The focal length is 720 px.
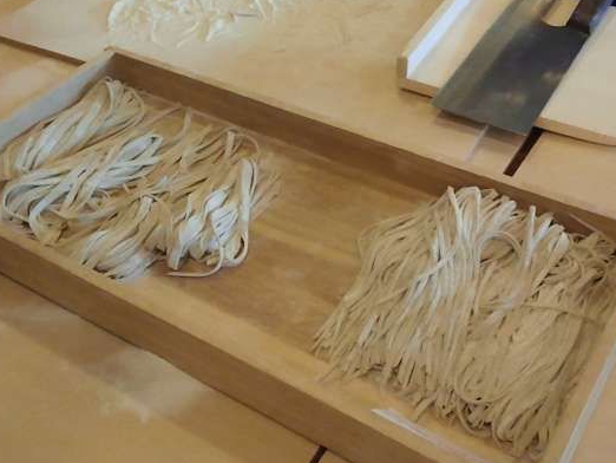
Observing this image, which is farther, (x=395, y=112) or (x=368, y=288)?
(x=395, y=112)

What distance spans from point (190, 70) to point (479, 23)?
457mm

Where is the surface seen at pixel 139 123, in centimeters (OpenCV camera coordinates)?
(-23, -15, 102)

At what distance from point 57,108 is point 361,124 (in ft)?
1.38

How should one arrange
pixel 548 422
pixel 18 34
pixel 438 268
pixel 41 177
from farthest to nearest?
pixel 18 34 → pixel 41 177 → pixel 438 268 → pixel 548 422

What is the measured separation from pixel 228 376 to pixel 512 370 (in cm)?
26

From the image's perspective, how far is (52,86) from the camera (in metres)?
1.01

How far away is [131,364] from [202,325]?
0.26 feet

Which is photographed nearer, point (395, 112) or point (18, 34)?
point (395, 112)

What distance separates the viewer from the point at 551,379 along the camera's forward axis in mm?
653

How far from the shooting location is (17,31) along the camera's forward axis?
125 centimetres

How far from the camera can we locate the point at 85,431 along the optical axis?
69 centimetres

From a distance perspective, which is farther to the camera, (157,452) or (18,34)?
(18,34)

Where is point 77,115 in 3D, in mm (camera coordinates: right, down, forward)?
(-311, -158, 1002)

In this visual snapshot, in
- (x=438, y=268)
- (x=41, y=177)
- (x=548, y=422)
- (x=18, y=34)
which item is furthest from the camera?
(x=18, y=34)

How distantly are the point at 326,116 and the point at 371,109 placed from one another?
112 mm

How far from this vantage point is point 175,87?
104 cm

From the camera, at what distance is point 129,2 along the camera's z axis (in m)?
1.28

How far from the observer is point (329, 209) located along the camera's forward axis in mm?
890

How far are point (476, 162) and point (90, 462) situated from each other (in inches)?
22.2

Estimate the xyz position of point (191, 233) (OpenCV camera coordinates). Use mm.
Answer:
(-129, 2, 821)

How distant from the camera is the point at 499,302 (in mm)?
718

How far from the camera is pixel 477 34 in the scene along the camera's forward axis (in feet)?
3.60
